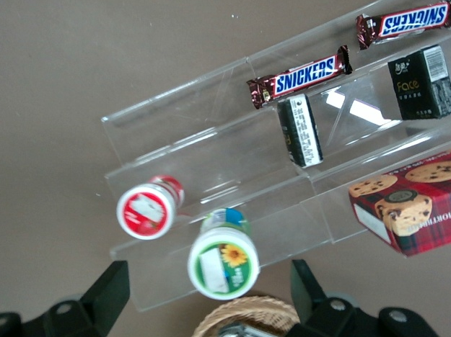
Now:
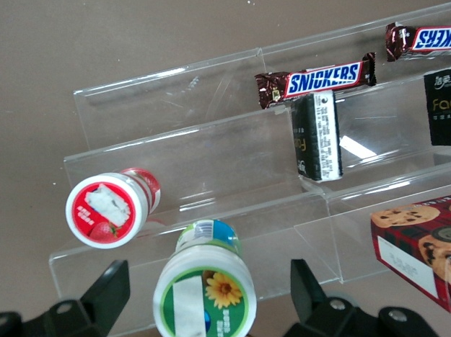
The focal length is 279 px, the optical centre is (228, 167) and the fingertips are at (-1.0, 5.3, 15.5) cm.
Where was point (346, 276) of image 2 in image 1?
[336, 237]
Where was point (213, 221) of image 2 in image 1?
[226, 209]
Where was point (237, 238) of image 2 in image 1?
[245, 220]
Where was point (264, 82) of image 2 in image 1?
[255, 86]
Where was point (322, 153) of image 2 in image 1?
[303, 144]
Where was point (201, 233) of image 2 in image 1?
[217, 219]
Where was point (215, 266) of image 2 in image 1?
[226, 240]
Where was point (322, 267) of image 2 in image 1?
[316, 233]
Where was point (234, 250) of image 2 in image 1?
[242, 229]
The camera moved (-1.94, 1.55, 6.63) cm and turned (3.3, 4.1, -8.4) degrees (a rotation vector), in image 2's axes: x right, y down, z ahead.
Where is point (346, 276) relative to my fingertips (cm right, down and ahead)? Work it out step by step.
In image 1: (336, 237)
Lens distortion: small
With the camera's turn undone = (336, 237) rotated by (-3.3, -4.1, 8.4) degrees = (303, 266)
Disparity in x = 303 - 346 = -43 px
Pixels from centre = 303 - 228 = 75 px
Depth = (focal length * move right - pixels from centre * move ahead) / disparity = (279 * (-1.94) - 75 * 6.63) / (-43) = (-541.26 - 497.25) / (-43) = -1038.51 / (-43) = 24.2 cm
Right of the camera ~ 10.4 cm
Down from the camera ~ 9.6 cm
Offset = (right, down, depth) - fingertips = (10.4, 9.6, 24.2) - (-1.0, 5.3, 15.5) = (11.4, 4.3, 8.7) cm
Between the fingers? no
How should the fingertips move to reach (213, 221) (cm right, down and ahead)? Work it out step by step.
In image 1: (226, 209)
Lens distortion: small, but the point shifts too little to triangulate reliably
Depth ~ 22.0 cm
Right of the camera = (x - centre x) * depth / focal length = (213 - 228) * 22.0 / 279 = -1.2 cm
Down from the camera = (y - centre y) * depth / focal length = (221 - 167) * 22.0 / 279 = 4.3 cm
Offset = (right, down, depth) - fingertips = (-1.2, 4.3, 22.0) - (-1.0, 5.3, 15.5) = (-0.2, -1.0, 6.5) cm
Between the fingers? no
